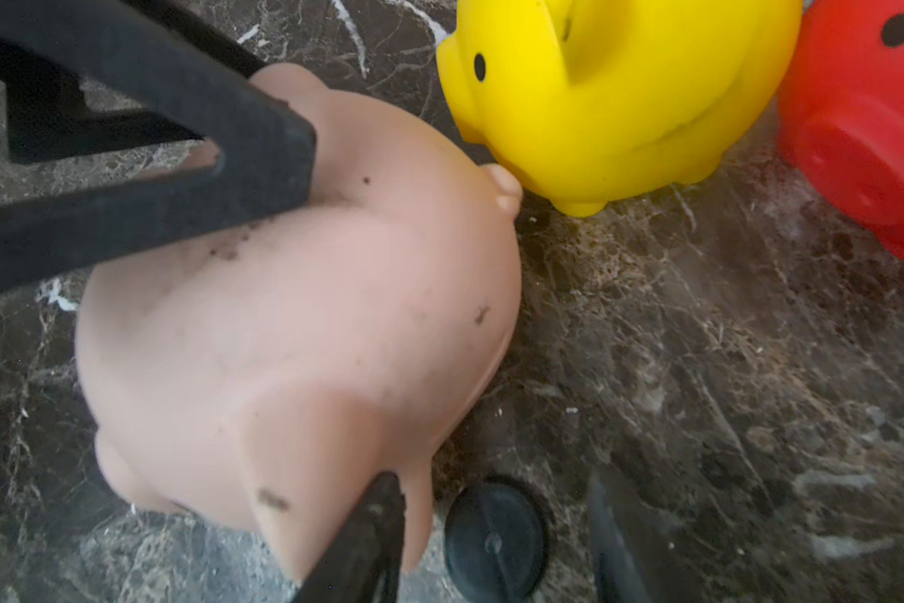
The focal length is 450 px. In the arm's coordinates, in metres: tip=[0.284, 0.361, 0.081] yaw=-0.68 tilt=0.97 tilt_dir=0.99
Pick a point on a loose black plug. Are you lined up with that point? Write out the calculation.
Loose black plug: pixel (496, 542)
Going straight down, the gripper lands at: (522, 499)
Gap right in the picture ≈ -0.009 m
Gap up in the picture ≈ -0.011 m
Picture right, in the arm's axes = (cos(yaw), sin(yaw)) = (cos(-0.68), sin(-0.68)) = (0.778, -0.629)
Picture up, in the arm's axes = (-sin(yaw), cos(yaw)) = (0.629, 0.778)
Move = gap right × picture right + gap up × picture up = -0.009 × (0.778, -0.629) + (-0.011) × (0.629, 0.778) = (-0.014, -0.003) m
Goal = tip + move = (0.284, 0.361) + (-0.014, -0.003) = (0.270, 0.358) m
Distance to move = √((-0.014)² + (-0.003)²) = 0.014 m
Lined up (within 0.02 m)? 0.014 < 0.02, so yes
